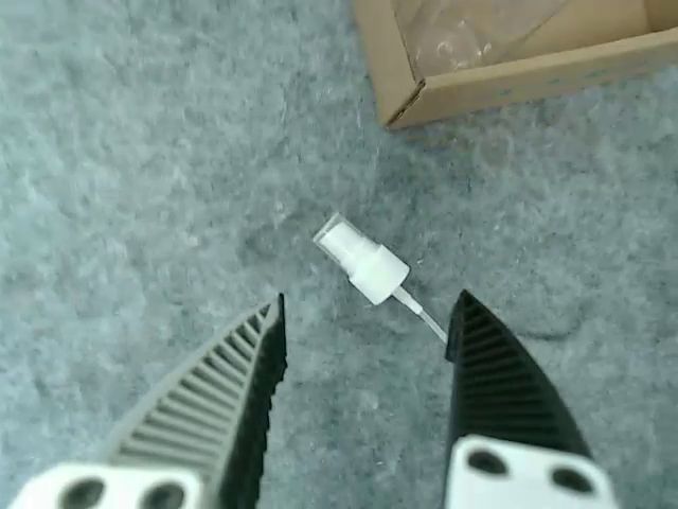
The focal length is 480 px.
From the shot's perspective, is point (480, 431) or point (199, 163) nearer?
point (480, 431)

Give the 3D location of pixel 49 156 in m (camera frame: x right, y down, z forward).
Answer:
(-0.134, -0.047, 0.224)

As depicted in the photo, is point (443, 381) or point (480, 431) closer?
point (480, 431)

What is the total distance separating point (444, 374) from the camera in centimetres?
23.1

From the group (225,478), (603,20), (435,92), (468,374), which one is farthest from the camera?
(603,20)

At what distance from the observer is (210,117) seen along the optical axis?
234 millimetres

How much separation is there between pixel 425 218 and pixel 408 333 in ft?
0.189

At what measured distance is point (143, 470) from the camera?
7.6 centimetres

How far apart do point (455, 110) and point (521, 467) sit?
0.630 ft

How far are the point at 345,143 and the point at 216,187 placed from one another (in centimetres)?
6.7

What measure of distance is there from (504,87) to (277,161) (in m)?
0.110

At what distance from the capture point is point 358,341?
229 millimetres

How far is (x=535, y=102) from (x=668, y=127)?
7.5 cm

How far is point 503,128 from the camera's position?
9.81 inches

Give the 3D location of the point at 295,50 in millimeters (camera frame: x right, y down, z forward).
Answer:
(-22, -105, 244)

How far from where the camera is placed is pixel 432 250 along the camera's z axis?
238mm

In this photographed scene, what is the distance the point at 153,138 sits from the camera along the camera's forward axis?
0.229 metres

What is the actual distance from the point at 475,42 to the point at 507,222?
9.6cm

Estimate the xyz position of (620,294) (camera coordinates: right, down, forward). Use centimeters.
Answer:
(14.4, 1.8, 24.5)

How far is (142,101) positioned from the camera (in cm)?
23.2

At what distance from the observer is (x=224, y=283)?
224 mm

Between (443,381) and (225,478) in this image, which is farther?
(443,381)

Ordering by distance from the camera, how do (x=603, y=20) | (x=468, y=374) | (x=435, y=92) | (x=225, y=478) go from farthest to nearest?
(x=603, y=20), (x=435, y=92), (x=468, y=374), (x=225, y=478)
